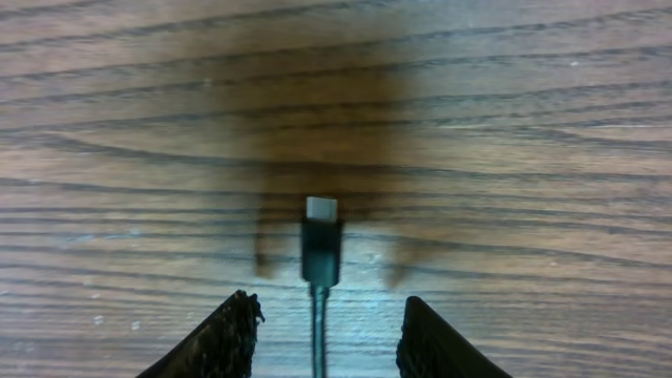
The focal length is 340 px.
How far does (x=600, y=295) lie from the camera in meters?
0.108

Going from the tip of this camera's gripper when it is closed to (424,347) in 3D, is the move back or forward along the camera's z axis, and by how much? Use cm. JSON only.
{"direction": "back", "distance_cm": 2.0}

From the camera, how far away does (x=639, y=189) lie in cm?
9.6

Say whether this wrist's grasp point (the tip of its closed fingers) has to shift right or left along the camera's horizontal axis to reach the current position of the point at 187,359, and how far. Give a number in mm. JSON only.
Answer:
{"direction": "left", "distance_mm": 25}

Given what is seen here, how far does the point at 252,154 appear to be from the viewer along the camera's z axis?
0.096 meters

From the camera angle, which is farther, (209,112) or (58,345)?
(58,345)

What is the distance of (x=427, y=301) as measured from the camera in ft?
0.362

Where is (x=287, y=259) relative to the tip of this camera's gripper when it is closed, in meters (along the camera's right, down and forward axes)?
(-0.014, -0.012, 0.012)

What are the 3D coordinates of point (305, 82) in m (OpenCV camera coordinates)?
(-0.007, -0.027, 0.089)

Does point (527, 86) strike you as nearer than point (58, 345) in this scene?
Yes

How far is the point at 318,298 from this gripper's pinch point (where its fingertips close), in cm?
1.6

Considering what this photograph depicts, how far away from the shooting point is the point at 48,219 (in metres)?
0.104

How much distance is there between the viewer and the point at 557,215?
9.9cm

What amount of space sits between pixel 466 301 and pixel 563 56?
0.076 m

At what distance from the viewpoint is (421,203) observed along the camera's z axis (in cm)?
9.9

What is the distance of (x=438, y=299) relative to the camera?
0.360 ft

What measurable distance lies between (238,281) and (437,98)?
8.2 centimetres

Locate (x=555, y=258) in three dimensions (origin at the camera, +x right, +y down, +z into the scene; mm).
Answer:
(69, 22, 104)

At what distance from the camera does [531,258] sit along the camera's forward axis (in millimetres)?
104

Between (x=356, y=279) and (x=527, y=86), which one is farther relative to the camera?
(x=356, y=279)

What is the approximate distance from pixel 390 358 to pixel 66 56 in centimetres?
13.4

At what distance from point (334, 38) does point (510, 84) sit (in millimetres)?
47

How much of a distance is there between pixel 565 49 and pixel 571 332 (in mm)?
90

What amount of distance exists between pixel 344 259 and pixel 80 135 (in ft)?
0.277

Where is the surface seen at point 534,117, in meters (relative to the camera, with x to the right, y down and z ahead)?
(0.054, -0.019, 0.090)
